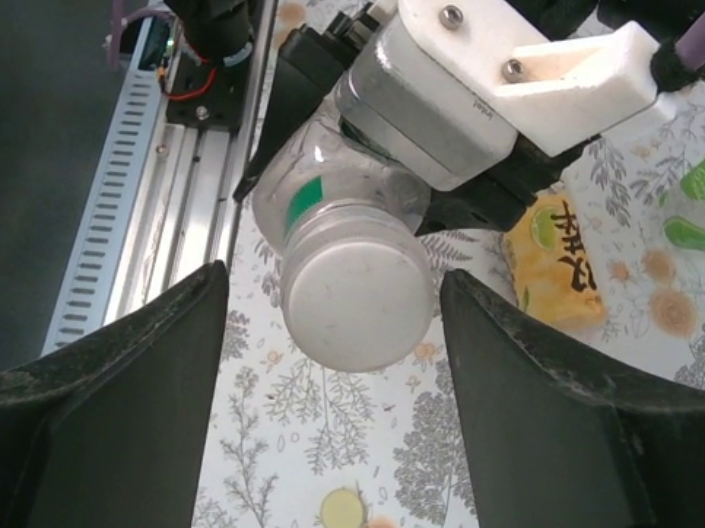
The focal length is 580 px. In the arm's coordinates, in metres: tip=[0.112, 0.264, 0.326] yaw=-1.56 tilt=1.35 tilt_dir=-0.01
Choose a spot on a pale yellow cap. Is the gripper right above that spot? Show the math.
Pale yellow cap: pixel (340, 509)
Where the gripper would land: (333, 280)
Gap right in the picture: about 0.028 m
Gap up in the picture: about -0.054 m
Picture right, in the arm's axes = (cos(yaw), sin(yaw)) = (cos(-1.56), sin(-1.56)) = (0.011, -1.000)
Picture up, in the arm's axes = (-sin(yaw), cos(yaw)) = (1.000, 0.011)
Move = gap right * picture right + gap up * picture up = 0.028 * (0.011, -1.000) + (-0.054) * (1.000, 0.011) = (-0.054, -0.029) m
Goal = tip + move = (0.112, 0.264) + (-0.054, -0.029) = (0.058, 0.235) m
Length of the move = sqrt((-0.054)^2 + (-0.029)^2) = 0.061 m
Lined up (within 0.02 m)? 0.061 >= 0.02, so no
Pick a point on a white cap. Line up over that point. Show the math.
White cap: pixel (355, 288)
Where the gripper would land: (333, 280)
Gap right in the picture: about 0.005 m
Gap up in the picture: about -0.004 m
Picture right, in the arm's axes = (cos(yaw), sin(yaw)) = (cos(-1.56), sin(-1.56)) = (0.011, -1.000)
Picture up, in the arm's axes = (-sin(yaw), cos(yaw)) = (1.000, 0.011)
Move = gap right * picture right + gap up * picture up = 0.005 * (0.011, -1.000) + (-0.004) * (1.000, 0.011) = (-0.004, -0.005) m
Goal = tip + move = (0.112, 0.264) + (-0.004, -0.005) = (0.108, 0.259) m
Length of the move = sqrt((-0.004)^2 + (-0.005)^2) = 0.006 m
Lined up before moving (within 0.02 m)? 0.006 < 0.02, so yes
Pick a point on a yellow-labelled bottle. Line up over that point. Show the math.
Yellow-labelled bottle: pixel (556, 260)
Where the gripper would land: (333, 280)
Gap right in the picture: about 0.187 m
Gap up in the picture: about 0.115 m
Picture right, in the arm's axes = (cos(yaw), sin(yaw)) = (cos(-1.56), sin(-1.56)) = (0.011, -1.000)
Picture up, in the arm's axes = (-sin(yaw), cos(yaw)) = (1.000, 0.011)
Move = gap right * picture right + gap up * picture up = 0.187 * (0.011, -1.000) + 0.115 * (1.000, 0.011) = (0.117, -0.186) m
Goal = tip + move = (0.112, 0.264) + (0.117, -0.186) = (0.229, 0.078) m
Length of the move = sqrt(0.117^2 + (-0.186)^2) = 0.220 m
Lined up before moving (within 0.02 m)? 0.220 >= 0.02, so no
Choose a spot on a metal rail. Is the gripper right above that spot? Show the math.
Metal rail: pixel (184, 194)
Where the gripper would land: (333, 280)
Gap right in the picture: about -0.112 m
Gap up in the picture: about 0.194 m
Picture right, in the arm's axes = (cos(yaw), sin(yaw)) = (cos(-1.56), sin(-1.56)) = (0.011, -1.000)
Picture up, in the arm's axes = (-sin(yaw), cos(yaw)) = (1.000, 0.011)
Move = gap right * picture right + gap up * picture up = -0.112 * (0.011, -1.000) + 0.194 * (1.000, 0.011) = (0.193, 0.114) m
Goal = tip + move = (0.112, 0.264) + (0.193, 0.114) = (0.305, 0.378) m
Length of the move = sqrt(0.193^2 + 0.114^2) = 0.224 m
Lined up (within 0.02 m)? 0.224 >= 0.02, so no
